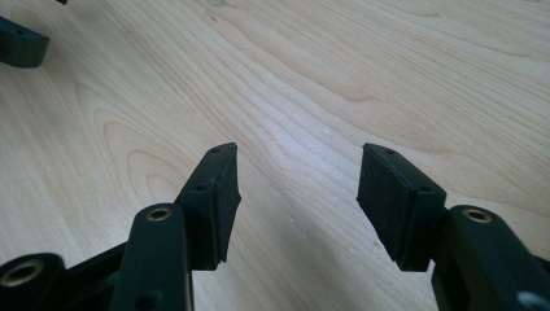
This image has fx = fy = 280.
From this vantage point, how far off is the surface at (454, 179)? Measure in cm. about 14.3 cm
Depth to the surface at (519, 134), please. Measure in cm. about 15.4 cm
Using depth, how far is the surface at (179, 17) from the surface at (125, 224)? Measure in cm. about 16.4 cm
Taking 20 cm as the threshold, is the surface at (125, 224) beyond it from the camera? nope
